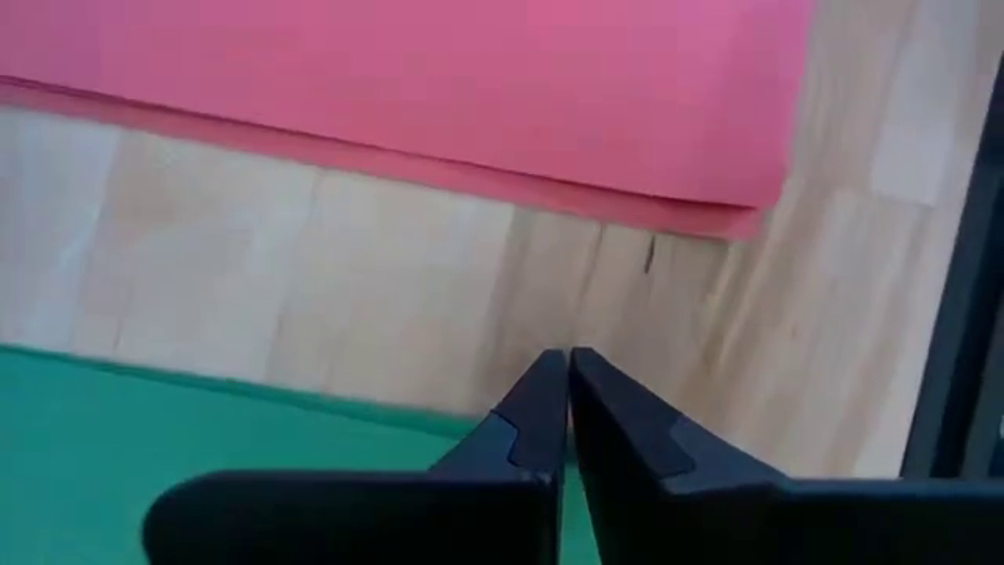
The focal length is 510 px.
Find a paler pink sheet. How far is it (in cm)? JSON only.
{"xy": [593, 109], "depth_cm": 11.9}
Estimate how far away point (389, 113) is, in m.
0.119
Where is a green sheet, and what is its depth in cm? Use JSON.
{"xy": [113, 429], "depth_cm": 12.3}
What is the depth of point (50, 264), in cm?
11.8
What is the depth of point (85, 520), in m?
0.120
